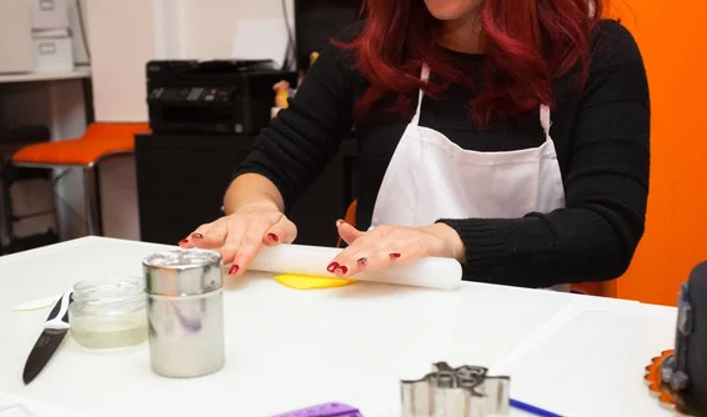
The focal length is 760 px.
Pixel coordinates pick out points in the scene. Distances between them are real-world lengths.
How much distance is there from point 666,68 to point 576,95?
0.80m

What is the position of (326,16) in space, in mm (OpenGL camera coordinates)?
(-104, 745, -2954)

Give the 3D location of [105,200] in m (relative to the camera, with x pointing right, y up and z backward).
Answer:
(-1.17, 0.04, -3.59)

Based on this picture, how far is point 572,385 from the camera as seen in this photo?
0.63 meters

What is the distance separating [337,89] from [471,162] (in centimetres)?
32

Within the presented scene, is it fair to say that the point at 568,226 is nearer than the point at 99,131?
Yes

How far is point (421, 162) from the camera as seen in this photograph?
1.29 metres

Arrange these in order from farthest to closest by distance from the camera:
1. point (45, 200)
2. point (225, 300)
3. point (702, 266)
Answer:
point (45, 200), point (225, 300), point (702, 266)

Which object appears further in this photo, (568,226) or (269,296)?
(568,226)

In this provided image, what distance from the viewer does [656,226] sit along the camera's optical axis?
6.46 feet

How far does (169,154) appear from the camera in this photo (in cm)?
286

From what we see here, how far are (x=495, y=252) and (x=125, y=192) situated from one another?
111 inches

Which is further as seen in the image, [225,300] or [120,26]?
[120,26]

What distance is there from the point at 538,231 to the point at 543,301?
0.23 meters

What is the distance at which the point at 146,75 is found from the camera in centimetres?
292

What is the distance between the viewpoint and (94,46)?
3375 mm

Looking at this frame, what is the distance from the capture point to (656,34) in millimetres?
1912

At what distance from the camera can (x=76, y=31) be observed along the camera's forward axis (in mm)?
3649

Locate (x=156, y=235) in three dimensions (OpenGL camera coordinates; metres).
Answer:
(-0.76, -0.10, -2.94)

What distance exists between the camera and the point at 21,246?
141 inches

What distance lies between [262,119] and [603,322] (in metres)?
2.12

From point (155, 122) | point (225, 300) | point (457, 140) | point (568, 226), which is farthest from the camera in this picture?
point (155, 122)

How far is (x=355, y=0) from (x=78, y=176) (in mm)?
1753
